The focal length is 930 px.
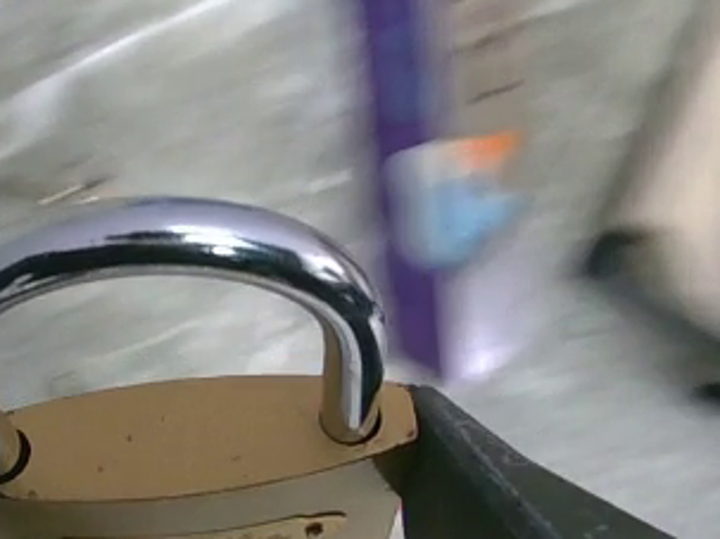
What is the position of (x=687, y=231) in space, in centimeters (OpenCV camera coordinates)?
(16.6, -1.9, 50.4)

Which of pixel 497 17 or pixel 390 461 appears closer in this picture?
pixel 390 461

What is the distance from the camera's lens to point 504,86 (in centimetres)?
34.2

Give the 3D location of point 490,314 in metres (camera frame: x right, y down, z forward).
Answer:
(0.050, 0.018, 0.376)

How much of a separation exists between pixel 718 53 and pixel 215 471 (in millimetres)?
439

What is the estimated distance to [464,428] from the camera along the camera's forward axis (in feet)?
0.406

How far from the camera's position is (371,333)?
0.370ft

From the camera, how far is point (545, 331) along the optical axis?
1.619 feet

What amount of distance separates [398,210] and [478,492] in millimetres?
251

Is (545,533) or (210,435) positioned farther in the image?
(210,435)

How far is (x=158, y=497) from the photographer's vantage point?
12.2 cm

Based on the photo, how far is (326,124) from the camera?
0.339 meters

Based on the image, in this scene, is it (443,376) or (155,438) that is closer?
(155,438)

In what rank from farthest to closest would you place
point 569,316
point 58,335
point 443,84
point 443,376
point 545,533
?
point 569,316 > point 443,376 > point 443,84 > point 58,335 > point 545,533

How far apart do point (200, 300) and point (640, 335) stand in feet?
1.115

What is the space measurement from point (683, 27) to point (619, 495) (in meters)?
0.293

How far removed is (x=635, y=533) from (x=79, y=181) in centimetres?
21.5

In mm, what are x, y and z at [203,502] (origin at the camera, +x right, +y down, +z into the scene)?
(-22, 32, 125)

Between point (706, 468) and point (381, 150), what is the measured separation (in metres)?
0.494

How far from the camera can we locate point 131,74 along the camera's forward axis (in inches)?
10.76

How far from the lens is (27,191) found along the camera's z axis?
25.8 centimetres

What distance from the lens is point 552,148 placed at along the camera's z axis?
45.1 cm

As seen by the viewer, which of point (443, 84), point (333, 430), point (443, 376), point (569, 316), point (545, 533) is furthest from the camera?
point (569, 316)
